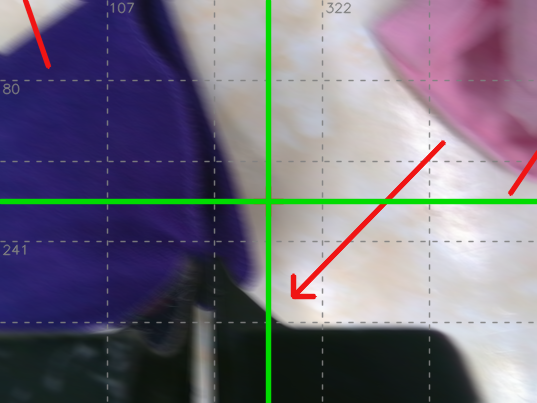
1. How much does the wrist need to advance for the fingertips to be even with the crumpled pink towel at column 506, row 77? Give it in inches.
0.7 inches
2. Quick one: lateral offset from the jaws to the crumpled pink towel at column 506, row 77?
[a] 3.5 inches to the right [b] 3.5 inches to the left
[a]
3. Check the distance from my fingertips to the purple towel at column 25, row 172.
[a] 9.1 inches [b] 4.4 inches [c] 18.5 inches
[b]
